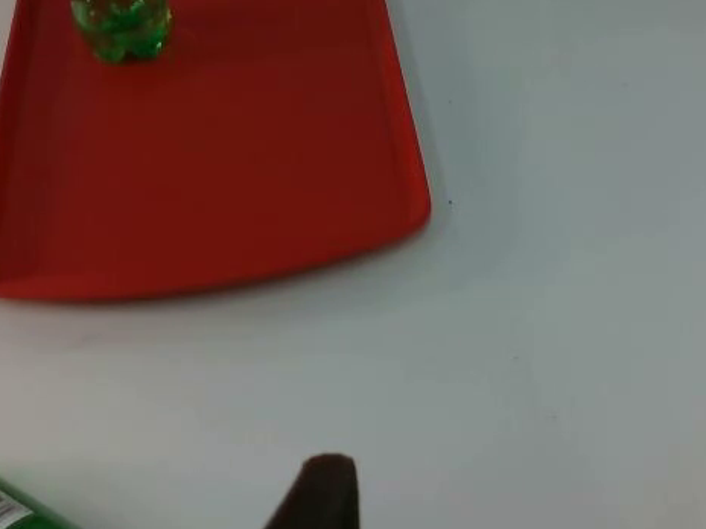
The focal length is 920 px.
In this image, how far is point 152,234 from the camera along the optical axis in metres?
0.531

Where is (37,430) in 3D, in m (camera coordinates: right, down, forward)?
(-0.152, 0.080, 0.458)

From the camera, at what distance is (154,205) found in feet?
1.791

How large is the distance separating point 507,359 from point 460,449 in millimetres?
55

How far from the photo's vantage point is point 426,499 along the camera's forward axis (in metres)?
0.412

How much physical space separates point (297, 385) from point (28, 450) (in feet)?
0.426

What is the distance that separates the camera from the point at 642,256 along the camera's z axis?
486mm

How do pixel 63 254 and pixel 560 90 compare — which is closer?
pixel 63 254

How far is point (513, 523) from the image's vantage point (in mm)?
400

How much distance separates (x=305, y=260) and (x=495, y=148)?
14.7cm

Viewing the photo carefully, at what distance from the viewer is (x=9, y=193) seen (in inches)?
22.13

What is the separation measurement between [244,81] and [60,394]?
24.3 centimetres

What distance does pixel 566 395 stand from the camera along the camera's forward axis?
0.437 meters

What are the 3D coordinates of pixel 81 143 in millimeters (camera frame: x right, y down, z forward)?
(-168, -75, 587)

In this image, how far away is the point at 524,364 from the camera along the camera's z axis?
45.1 centimetres

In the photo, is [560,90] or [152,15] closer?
[560,90]

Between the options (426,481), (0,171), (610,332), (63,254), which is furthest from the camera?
(0,171)

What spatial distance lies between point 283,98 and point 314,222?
0.371 feet

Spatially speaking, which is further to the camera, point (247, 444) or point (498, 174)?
point (498, 174)

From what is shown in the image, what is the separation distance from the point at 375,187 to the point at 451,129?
0.066 metres

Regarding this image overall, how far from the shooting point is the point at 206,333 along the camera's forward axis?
48.5 centimetres

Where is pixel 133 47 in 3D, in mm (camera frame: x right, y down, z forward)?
(-145, -144, 625)

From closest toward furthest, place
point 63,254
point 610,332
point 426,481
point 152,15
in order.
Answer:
point 426,481 < point 610,332 < point 63,254 < point 152,15
